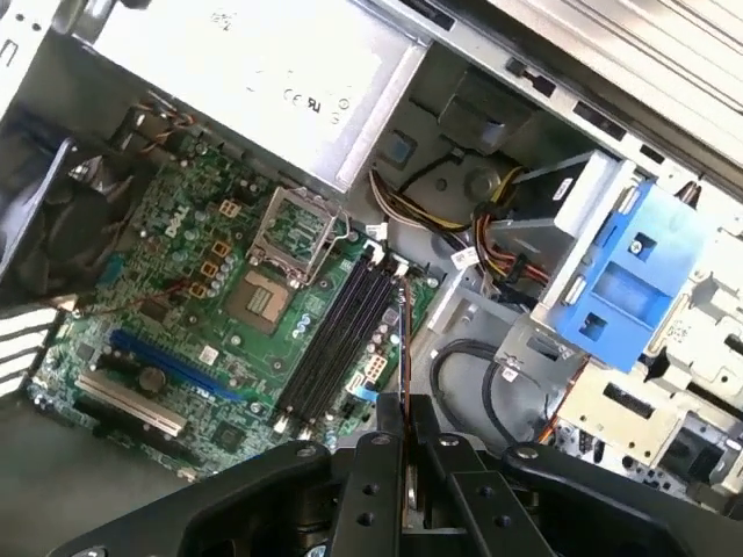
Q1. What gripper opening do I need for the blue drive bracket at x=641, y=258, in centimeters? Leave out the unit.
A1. 4.5

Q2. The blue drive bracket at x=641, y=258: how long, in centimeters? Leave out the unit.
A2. 8.1

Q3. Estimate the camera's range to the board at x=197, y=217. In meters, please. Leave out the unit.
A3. 0.342

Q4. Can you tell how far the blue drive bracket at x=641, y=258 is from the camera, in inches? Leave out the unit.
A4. 8.5

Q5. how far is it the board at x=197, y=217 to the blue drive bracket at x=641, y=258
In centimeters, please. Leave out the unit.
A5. 29.0

